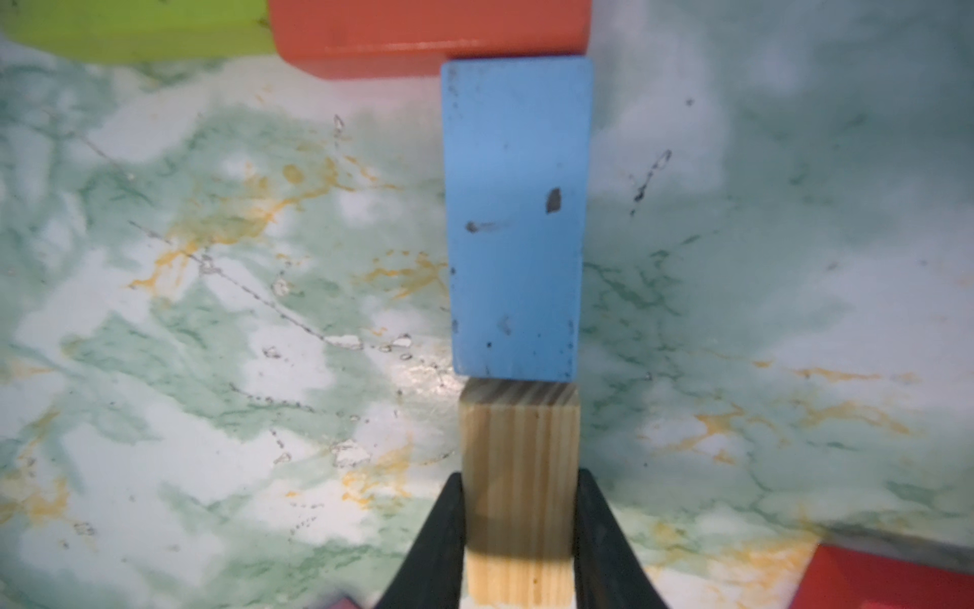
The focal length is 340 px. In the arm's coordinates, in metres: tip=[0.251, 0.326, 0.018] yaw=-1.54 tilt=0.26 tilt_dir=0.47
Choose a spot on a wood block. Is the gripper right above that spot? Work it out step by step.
Wood block: pixel (519, 443)
Spot straight below the gripper: (507, 491)
Offset right in the image ≈ 0.004 m
Offset up in the image ≈ 0.022 m
Image right, in the arm's axes = (cos(yaw), sin(yaw)) = (cos(-1.54), sin(-1.54)) = (0.031, -1.000)
Image up, in the arm's axes = (-sin(yaw), cos(yaw)) = (1.000, 0.031)
Move = offset right × image right + offset up × image up = 0.004 × (0.031, -1.000) + 0.022 × (1.000, 0.031) = (0.022, -0.003) m
Target = tip + move = (0.251, 0.326) + (0.022, -0.003) = (0.273, 0.323) m
Distance to move = √(0.022² + (-0.003)²) = 0.022 m
Lined up (within 0.02 m)? 0.022 ≥ 0.02, so no
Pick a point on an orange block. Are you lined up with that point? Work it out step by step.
Orange block: pixel (421, 32)
Spot straight below the gripper: (507, 491)
Offset right in the image ≈ -0.016 m
Offset up in the image ≈ 0.101 m
Image right, in the arm's axes = (cos(yaw), sin(yaw)) = (cos(-1.54), sin(-1.54)) = (0.031, -1.000)
Image up, in the arm's axes = (-sin(yaw), cos(yaw)) = (1.000, 0.031)
Move = offset right × image right + offset up × image up = -0.016 × (0.031, -1.000) + 0.101 × (1.000, 0.031) = (0.101, 0.019) m
Target = tip + move = (0.251, 0.326) + (0.101, 0.019) = (0.352, 0.345) m
Distance to move = √(0.101² + 0.019²) = 0.103 m
Lined up (within 0.02 m)? 0.103 ≥ 0.02, so no
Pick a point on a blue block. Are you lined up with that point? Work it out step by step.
Blue block: pixel (516, 211)
Spot straight below the gripper: (507, 491)
Offset right in the image ≈ 0.002 m
Offset up in the image ≈ 0.071 m
Image right, in the arm's axes = (cos(yaw), sin(yaw)) = (cos(-1.54), sin(-1.54)) = (0.031, -1.000)
Image up, in the arm's axes = (-sin(yaw), cos(yaw)) = (1.000, 0.031)
Move = offset right × image right + offset up × image up = 0.002 × (0.031, -1.000) + 0.071 × (1.000, 0.031) = (0.071, 0.000) m
Target = tip + move = (0.251, 0.326) + (0.071, 0.000) = (0.322, 0.326) m
Distance to move = √(0.071² + 0.000²) = 0.071 m
Lined up (within 0.02 m)? 0.071 ≥ 0.02, so no
